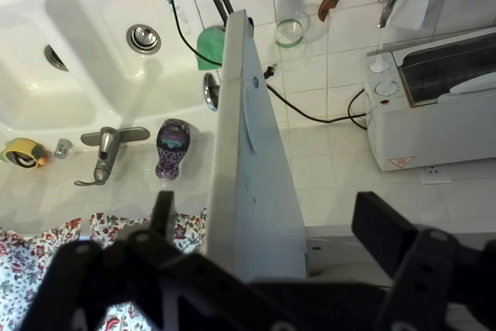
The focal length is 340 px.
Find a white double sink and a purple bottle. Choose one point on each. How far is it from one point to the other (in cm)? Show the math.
White double sink: pixel (82, 69), depth ≈ 97.6 cm
Purple bottle: pixel (172, 147), depth ≈ 100.0 cm
Offset in the image plane ≈ 34.2 cm
Depth offset = 100.0 − 97.6 = 2.4 cm
Straight-line distance = √(offset in the image plane² + depth offset²) = √(34.2² + 2.4²) = 34.3 cm
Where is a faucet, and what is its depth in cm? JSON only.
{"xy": [105, 154], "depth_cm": 92.1}
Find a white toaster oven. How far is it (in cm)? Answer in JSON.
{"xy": [427, 124], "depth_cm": 70.2}
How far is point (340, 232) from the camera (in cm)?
51.0
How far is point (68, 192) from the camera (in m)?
1.17
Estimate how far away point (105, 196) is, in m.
1.12
